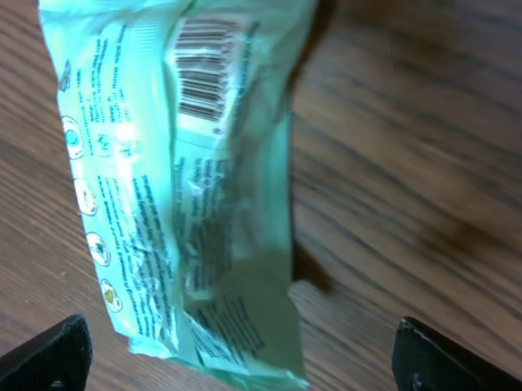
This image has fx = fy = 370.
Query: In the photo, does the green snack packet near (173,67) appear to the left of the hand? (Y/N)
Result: Y
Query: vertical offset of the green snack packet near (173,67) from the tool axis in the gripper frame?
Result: up 2.5 in
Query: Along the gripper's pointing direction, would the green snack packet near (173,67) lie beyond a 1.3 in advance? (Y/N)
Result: N
